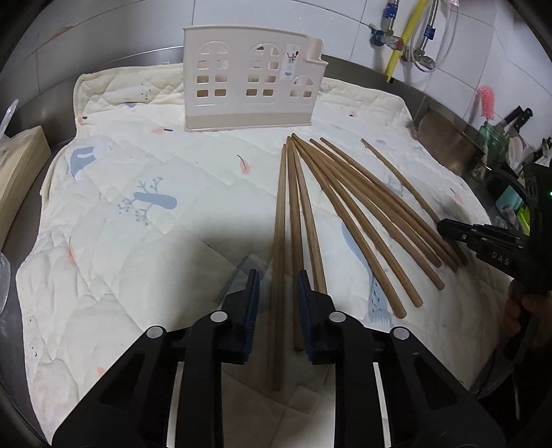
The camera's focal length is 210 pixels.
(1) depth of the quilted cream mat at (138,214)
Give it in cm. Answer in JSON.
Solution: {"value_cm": 15.0}
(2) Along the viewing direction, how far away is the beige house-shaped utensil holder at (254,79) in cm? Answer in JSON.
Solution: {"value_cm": 21.4}
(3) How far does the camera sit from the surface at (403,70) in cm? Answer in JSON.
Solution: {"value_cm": 38.5}
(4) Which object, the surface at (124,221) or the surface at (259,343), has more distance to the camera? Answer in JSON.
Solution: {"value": "surface at (124,221)"}
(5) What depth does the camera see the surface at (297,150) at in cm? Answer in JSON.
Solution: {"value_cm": 24.7}
